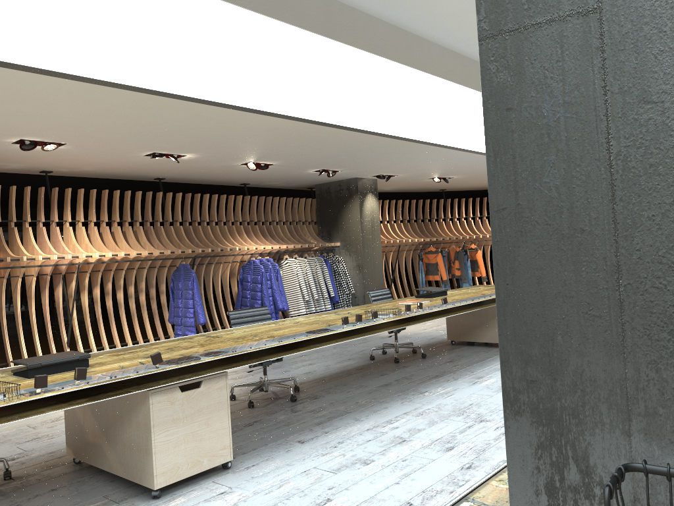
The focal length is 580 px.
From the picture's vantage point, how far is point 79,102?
499 centimetres

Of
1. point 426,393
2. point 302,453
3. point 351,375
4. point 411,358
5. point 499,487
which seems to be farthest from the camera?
point 411,358

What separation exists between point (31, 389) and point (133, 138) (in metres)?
4.10

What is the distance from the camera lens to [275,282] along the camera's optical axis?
9821 mm

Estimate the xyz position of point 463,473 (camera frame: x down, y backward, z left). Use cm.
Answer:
(137, -346, -75)

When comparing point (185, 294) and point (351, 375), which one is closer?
point (351, 375)

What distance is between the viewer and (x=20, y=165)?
770 centimetres

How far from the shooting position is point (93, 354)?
412 cm

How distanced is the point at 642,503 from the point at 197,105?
5039 millimetres

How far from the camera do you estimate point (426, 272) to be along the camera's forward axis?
13.6m

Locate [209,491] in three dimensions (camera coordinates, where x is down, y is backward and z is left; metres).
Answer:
(1.46, -3.43, 0.75)

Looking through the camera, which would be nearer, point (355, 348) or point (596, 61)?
point (596, 61)

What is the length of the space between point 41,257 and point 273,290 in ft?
12.1

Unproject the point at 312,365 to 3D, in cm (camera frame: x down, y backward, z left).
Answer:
(150, -712, 29)

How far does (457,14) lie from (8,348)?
6.91 metres

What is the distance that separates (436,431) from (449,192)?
43.6 ft

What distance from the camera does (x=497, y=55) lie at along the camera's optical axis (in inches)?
39.6

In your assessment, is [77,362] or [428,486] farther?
[77,362]

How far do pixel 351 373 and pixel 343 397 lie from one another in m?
1.05

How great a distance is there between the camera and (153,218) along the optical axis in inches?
651

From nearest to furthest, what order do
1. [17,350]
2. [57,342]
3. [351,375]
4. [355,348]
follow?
[351,375]
[355,348]
[17,350]
[57,342]

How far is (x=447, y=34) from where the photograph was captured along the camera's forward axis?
12.9ft

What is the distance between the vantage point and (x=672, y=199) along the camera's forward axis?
0.84 metres
